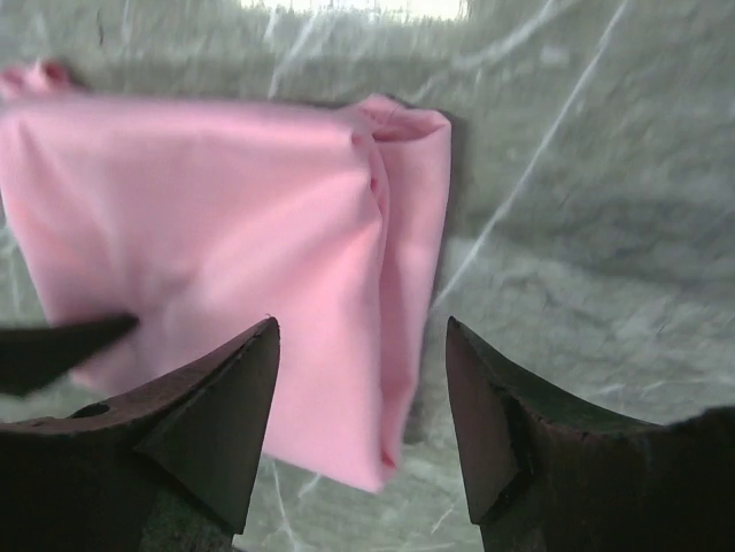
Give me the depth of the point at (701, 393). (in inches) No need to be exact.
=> It's roughly 7 in from the lens.
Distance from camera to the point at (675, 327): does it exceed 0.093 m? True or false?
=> true
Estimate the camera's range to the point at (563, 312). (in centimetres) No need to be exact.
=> About 19 cm from the camera.
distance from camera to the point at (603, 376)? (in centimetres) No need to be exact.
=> Its depth is about 19 cm.
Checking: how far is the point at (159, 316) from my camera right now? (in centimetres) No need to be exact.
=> Somewhere near 26 cm.
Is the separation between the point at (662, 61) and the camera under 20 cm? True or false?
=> true
